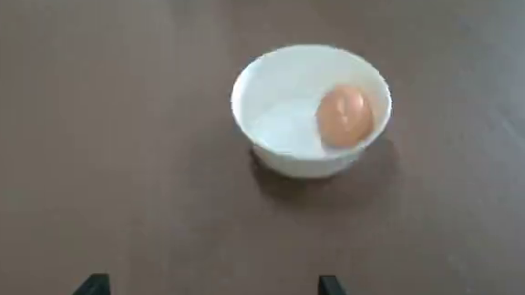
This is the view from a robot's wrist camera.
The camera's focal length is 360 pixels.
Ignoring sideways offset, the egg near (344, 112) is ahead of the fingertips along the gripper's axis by 0.128 metres.
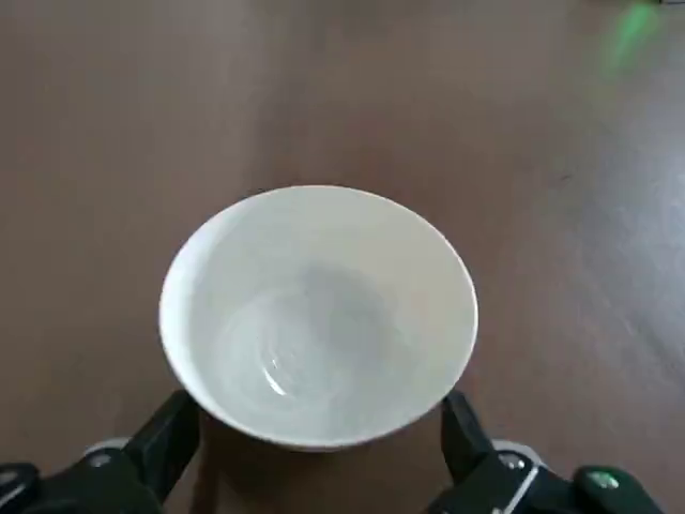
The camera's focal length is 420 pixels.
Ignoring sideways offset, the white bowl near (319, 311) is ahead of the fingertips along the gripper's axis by 0.030 metres.
